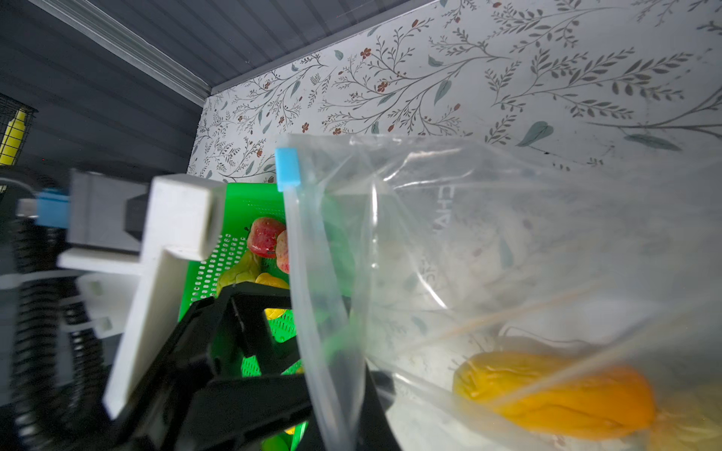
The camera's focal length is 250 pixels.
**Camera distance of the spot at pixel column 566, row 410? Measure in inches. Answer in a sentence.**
The distance from the camera to the spot at pixel column 566, row 410 is 6.3 in.

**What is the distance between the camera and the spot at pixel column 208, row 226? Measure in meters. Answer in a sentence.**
Looking through the camera, the spot at pixel column 208, row 226 is about 0.102 m away.

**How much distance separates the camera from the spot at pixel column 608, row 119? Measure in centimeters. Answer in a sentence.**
The spot at pixel column 608, row 119 is at a depth of 22.6 cm.

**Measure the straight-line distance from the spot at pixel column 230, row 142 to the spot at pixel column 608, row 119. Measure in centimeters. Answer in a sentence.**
Taking depth into account, the spot at pixel column 230, row 142 and the spot at pixel column 608, row 119 are 60.4 cm apart.

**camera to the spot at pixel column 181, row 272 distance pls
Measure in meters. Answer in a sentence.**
The spot at pixel column 181, row 272 appears at a camera distance of 0.117 m.

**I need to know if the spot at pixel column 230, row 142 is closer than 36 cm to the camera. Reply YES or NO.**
NO

